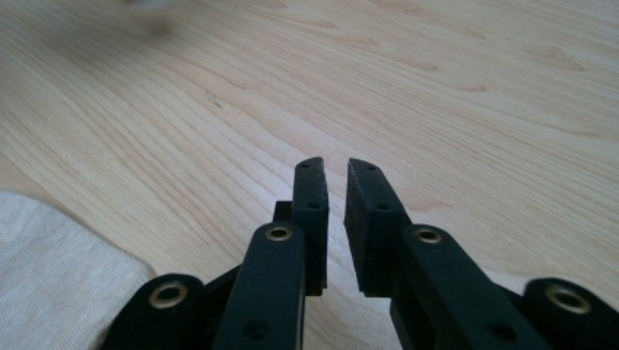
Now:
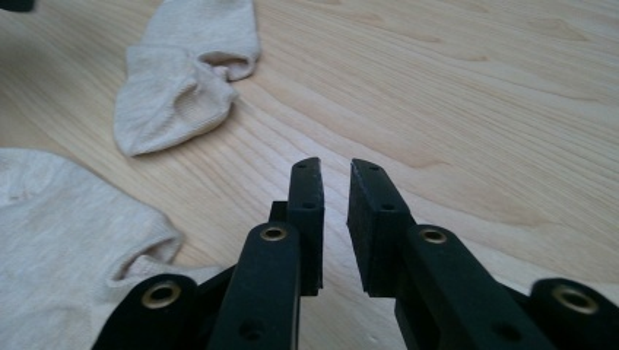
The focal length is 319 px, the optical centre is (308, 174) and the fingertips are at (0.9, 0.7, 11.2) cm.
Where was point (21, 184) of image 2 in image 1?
out of view
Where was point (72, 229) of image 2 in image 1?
[43, 286]
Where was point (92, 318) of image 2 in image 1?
out of view
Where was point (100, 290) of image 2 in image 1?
out of view
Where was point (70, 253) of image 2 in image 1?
[40, 315]
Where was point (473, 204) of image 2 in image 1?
[476, 252]
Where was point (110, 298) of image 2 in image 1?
out of view
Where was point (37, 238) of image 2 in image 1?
[4, 298]
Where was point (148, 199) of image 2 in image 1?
[130, 246]
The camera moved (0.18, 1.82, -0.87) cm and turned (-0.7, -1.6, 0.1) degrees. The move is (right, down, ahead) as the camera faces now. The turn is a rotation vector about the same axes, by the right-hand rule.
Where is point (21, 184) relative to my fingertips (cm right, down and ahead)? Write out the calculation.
Same point in image 1: out of view, so can't triangulate
Depth ≈ 14.5 cm
Right of the camera ≈ -13.2 cm
Down from the camera ≈ 0.5 cm
Offset = (right, down, depth) - fingertips = (-13.2, 0.5, 14.5) - (0.9, 0.7, 11.2) = (-14.1, -0.2, 3.3) cm
Is that point where the fingertips would close? no
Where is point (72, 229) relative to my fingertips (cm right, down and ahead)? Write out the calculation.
Same point in image 1: (43, 286)
Lens distortion: small
Corrected for the turn = (43, 286) rotated by (0.7, 1.6, -0.1) degrees = (59, 280)
Disparity in y = 280 - 229 = 51 px
Pixels from centre = 280 - 174 = 106 px
Depth = (focal length · move down - pixels from centre · move ahead) / disparity = (319 · 1.82 - 106 · (-0.87)) / 51 = (580.58 - (-92.22)) / 51 = 672.8 / 51 = 13.2 cm
Right of the camera = (x - centre x) · depth / focal length = (72 - 308) · 13.2 / 319 = -9.8 cm
Down from the camera = (y - centre y) · depth / focal length = (229 - 174) · 13.2 / 319 = 2.3 cm
Offset = (right, down, depth) - fingertips = (-9.8, 2.3, 13.2) - (0.9, 0.7, 11.2) = (-10.7, 1.6, 2.0) cm
Is that point where the fingertips would close? no
